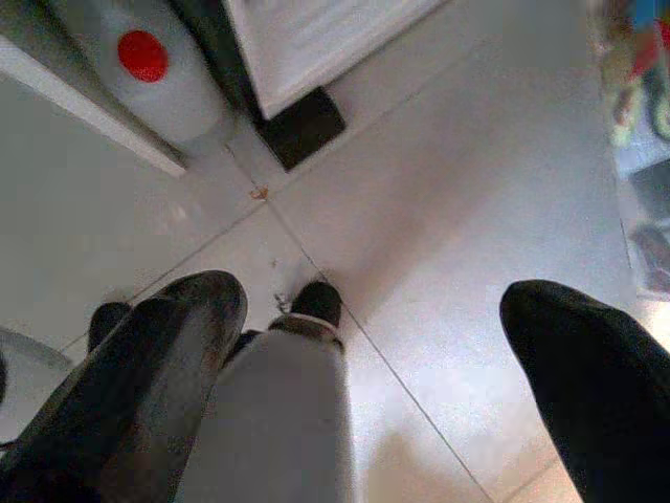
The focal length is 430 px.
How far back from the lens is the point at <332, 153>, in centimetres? 60.8 centimetres
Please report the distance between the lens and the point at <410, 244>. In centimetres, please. 61.2 centimetres
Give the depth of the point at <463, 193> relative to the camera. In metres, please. 0.614 metres
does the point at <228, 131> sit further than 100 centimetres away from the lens no
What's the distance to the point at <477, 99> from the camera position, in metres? 0.612 metres
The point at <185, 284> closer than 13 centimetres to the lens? yes
